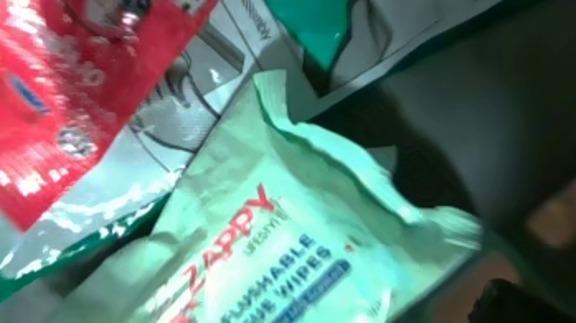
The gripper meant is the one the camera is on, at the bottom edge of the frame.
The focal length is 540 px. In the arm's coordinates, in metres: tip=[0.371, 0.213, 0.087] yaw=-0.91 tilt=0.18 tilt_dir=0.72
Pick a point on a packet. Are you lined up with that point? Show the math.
Packet: at (291, 252)
Going straight down, the gripper lands at: (210, 204)
Offset right in the picture ≈ 0.020 m
Offset up in the picture ≈ -0.010 m
Picture right, in the arm's axes = (cos(yaw), sin(yaw)) = (cos(-0.91), sin(-0.91)) = (0.614, -0.790)
Picture up, in the arm's axes = (-sin(yaw), cos(yaw)) = (0.790, 0.614)
Move = offset right × picture right + offset up × picture up = 0.020 × (0.614, -0.790) + (-0.010) × (0.790, 0.614) = (0.004, -0.022) m
New position = tip + move = (0.371, 0.213) + (0.004, -0.022) = (0.375, 0.191) m
Length of the move = √(0.004² + (-0.022)²) = 0.022 m
Lined up (within 0.02 m)? 0.022 ≥ 0.02, so no
